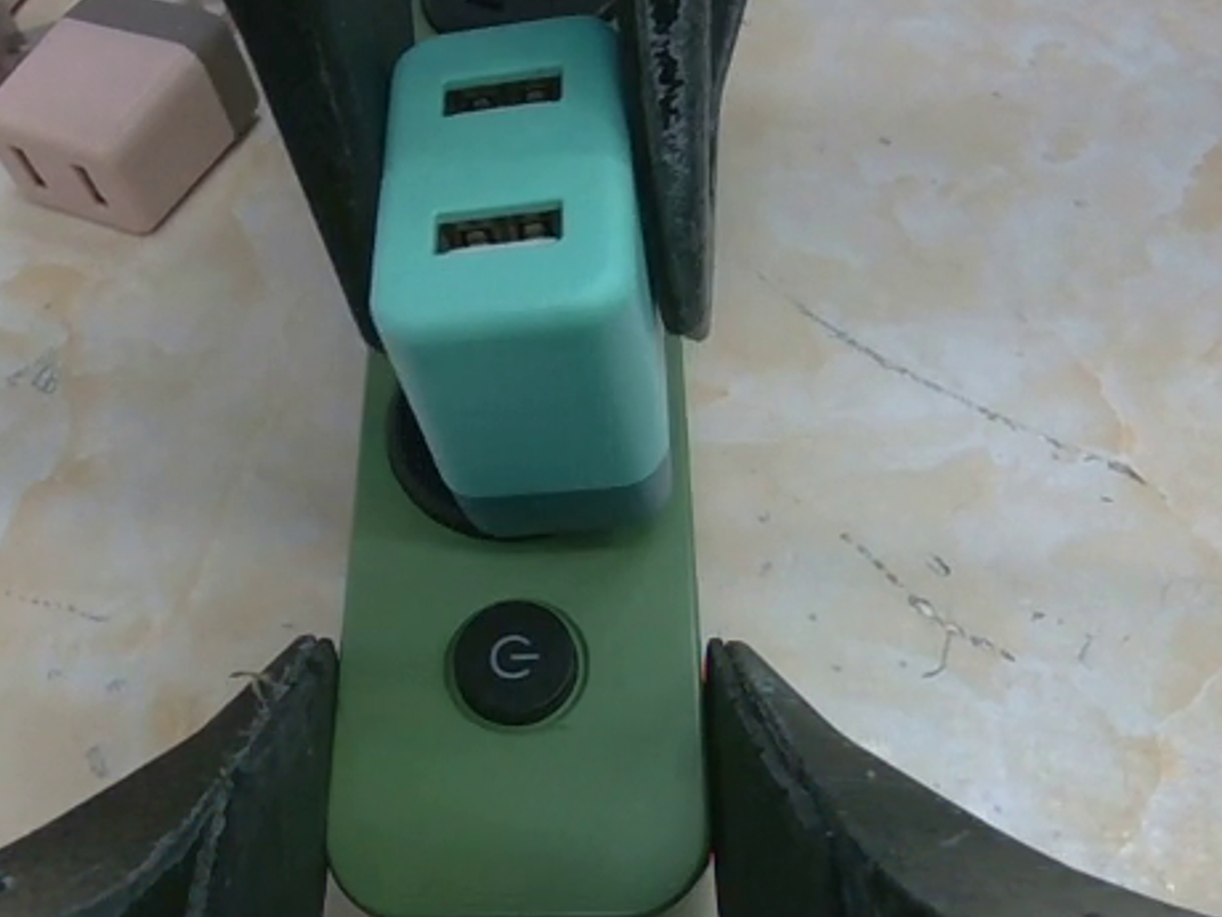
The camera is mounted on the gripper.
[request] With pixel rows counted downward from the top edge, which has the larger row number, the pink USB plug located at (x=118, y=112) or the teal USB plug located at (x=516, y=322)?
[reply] the teal USB plug
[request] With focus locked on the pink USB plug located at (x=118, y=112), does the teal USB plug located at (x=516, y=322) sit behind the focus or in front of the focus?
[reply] in front of the focus
